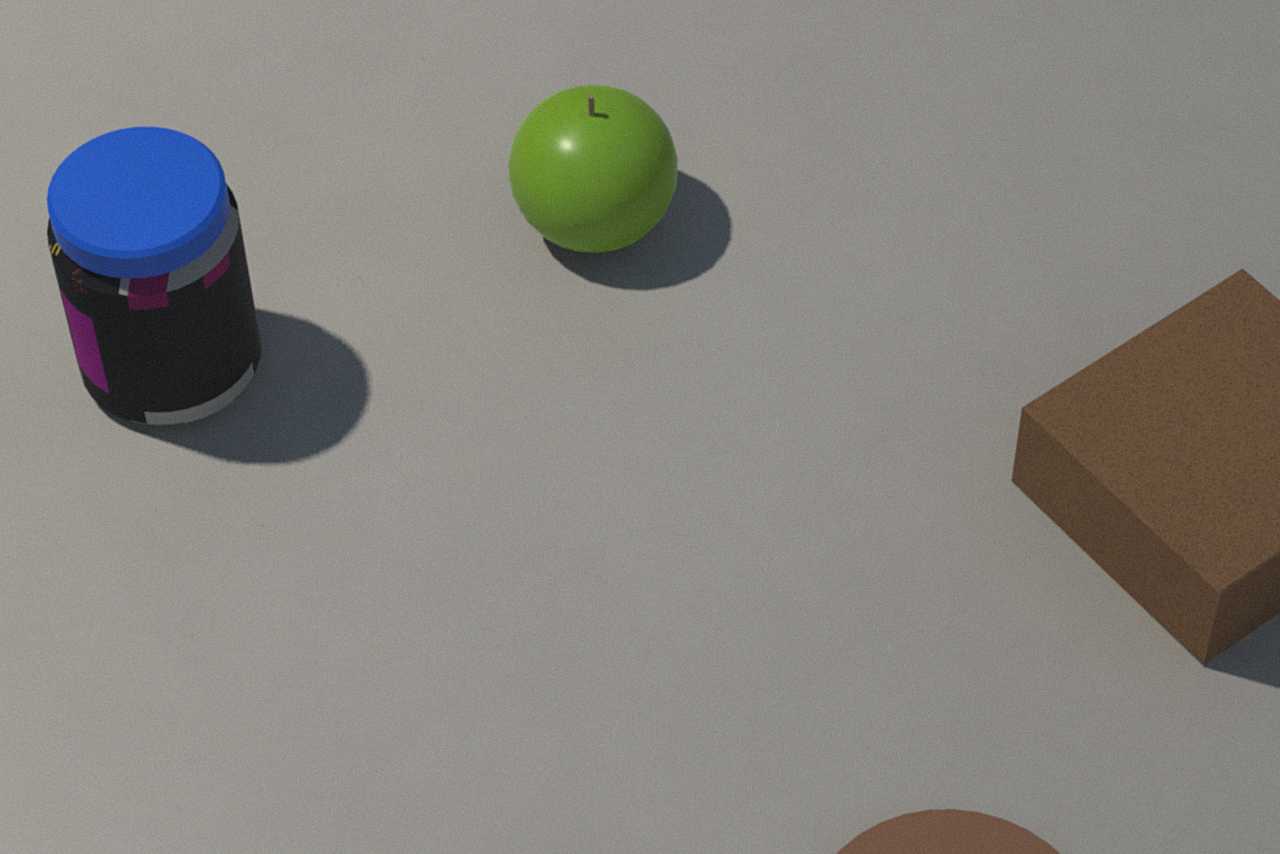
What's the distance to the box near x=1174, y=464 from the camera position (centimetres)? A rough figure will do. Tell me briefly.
111 cm or so.
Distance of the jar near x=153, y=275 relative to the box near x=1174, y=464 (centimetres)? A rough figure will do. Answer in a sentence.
It's about 38 cm.
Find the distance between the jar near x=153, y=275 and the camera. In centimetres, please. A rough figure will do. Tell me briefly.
Roughly 112 cm from the viewpoint.
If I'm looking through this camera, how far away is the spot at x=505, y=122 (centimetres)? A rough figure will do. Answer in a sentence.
It's 129 cm away.
